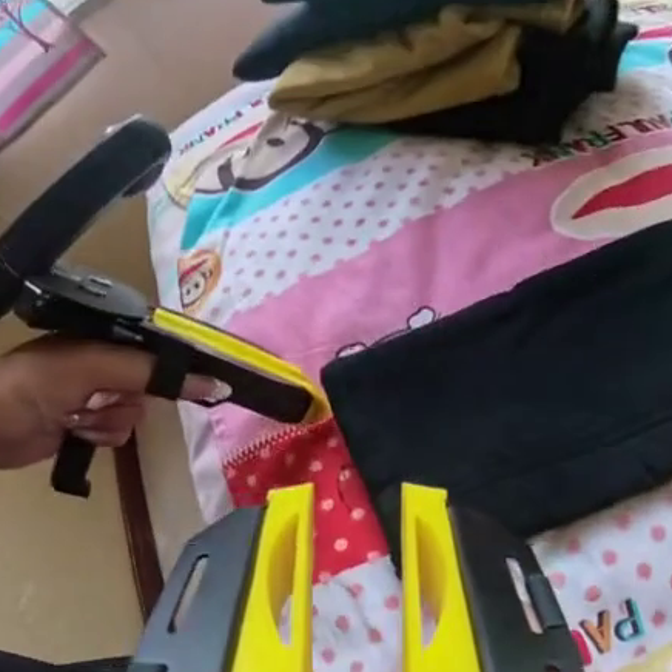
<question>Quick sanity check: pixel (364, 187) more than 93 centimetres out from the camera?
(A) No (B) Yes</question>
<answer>A</answer>
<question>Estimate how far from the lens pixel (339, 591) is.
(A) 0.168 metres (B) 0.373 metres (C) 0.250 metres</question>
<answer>C</answer>
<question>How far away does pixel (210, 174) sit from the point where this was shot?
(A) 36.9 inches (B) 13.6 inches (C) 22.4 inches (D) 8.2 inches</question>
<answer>C</answer>
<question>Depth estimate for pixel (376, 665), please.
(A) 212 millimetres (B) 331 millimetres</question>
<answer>A</answer>
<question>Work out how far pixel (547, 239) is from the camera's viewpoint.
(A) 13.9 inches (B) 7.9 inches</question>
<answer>A</answer>
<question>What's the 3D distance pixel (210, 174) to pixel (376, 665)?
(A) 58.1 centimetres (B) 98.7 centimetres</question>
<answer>A</answer>
